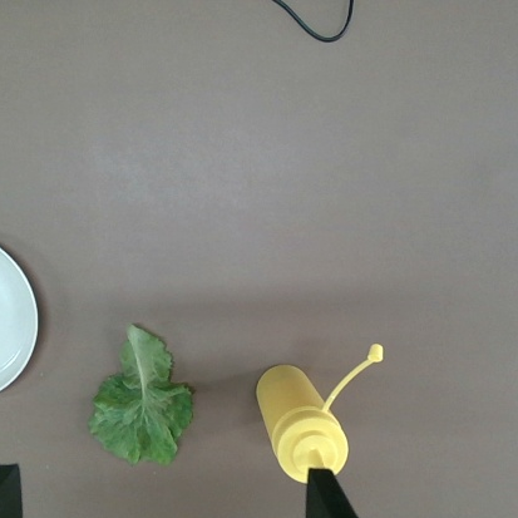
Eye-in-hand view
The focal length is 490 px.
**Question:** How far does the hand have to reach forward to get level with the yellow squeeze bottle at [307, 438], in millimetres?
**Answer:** roughly 234 mm

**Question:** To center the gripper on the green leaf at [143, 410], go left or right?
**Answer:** left

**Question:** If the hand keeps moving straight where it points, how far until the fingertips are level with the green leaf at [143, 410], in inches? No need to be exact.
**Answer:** roughly 15 in

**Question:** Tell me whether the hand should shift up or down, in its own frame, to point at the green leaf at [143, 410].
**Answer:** down

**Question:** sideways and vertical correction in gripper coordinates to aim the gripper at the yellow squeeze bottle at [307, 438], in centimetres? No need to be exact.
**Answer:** right 10 cm; down 8 cm

